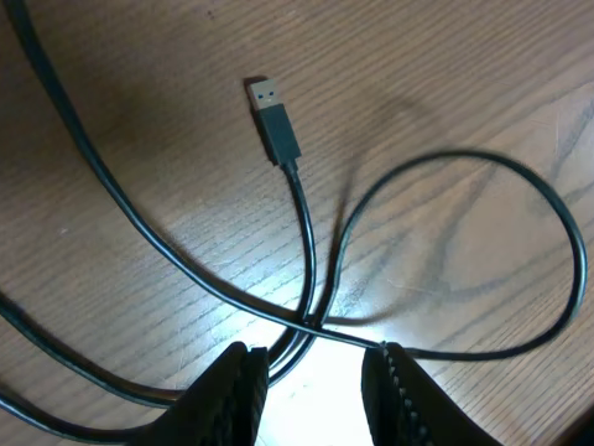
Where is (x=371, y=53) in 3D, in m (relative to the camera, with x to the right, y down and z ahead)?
(0.039, -0.088, 0.208)

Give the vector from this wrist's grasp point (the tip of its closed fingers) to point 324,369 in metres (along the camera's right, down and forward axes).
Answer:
(0.012, 0.046, 0.122)

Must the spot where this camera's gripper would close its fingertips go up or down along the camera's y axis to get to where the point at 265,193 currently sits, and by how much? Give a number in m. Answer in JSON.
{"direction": "up", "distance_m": 0.048}

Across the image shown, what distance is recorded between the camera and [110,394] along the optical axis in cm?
18.9

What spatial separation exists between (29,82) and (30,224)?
5.9 cm

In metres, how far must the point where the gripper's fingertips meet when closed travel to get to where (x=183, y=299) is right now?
0.114

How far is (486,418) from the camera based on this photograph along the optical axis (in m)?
0.252

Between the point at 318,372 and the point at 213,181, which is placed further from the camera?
the point at 318,372

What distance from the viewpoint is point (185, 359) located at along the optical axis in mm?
197

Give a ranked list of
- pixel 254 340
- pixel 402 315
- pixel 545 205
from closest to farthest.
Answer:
pixel 254 340 < pixel 402 315 < pixel 545 205

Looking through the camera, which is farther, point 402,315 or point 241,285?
point 402,315

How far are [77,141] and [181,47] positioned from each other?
61mm

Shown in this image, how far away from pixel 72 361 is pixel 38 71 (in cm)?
12.5

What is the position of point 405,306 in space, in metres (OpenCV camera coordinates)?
(0.062, 0.048, 0.228)

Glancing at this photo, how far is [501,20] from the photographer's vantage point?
0.228 metres

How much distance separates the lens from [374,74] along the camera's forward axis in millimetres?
210

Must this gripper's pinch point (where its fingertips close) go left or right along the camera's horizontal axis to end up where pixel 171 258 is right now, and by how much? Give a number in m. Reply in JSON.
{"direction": "left", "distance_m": 0.061}

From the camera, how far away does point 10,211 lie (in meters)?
0.172

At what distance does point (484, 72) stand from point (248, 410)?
22.5 cm

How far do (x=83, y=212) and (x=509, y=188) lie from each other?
0.232 meters

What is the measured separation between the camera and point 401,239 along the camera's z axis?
0.223 meters

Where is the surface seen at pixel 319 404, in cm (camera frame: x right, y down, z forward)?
(1.3, 9.9, 21.9)

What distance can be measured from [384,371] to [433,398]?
2.0 centimetres

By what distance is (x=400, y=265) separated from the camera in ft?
0.737

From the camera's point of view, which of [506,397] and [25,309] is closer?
[25,309]

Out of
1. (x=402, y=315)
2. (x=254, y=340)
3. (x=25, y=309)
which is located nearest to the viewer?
(x=25, y=309)

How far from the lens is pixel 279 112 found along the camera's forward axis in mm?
194
